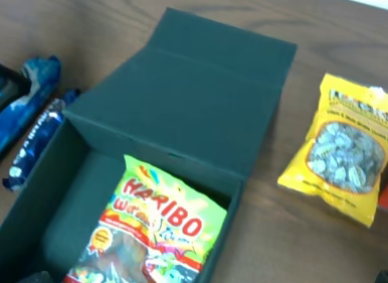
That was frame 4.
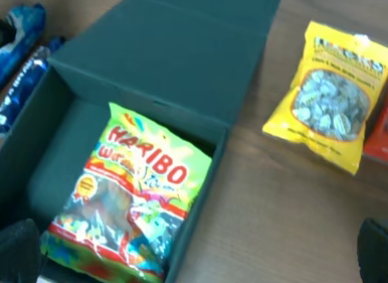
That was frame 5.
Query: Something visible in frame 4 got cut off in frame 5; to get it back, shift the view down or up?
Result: up
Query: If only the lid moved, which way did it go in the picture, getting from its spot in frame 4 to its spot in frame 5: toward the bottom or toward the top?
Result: toward the top
